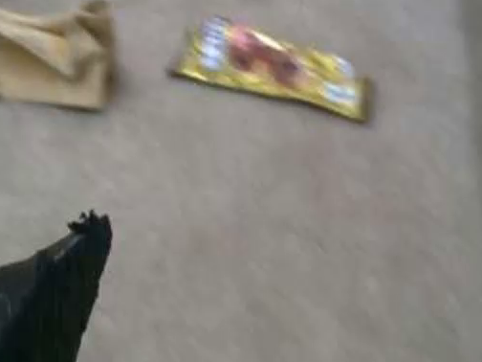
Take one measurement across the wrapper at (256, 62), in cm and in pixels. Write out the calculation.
Real size ≈ 19.6 cm
Endpoints: (186, 42), (367, 94)
Size in pixels = √((367 − 186)² + (94 − 42)²) = 188 px
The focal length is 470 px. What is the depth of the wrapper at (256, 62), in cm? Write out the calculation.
Distance from the camera = focal length × real size / size in pixels = 470 × 19.6 / 188 = 49.0 cm
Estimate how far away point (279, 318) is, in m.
0.34
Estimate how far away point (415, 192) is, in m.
0.40
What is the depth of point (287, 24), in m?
0.54
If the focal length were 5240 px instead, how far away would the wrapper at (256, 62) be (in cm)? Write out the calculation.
Distance from the camera = focal length × real size / size in pixels = 5240 × 19.6 / 188 = 546.3 cm
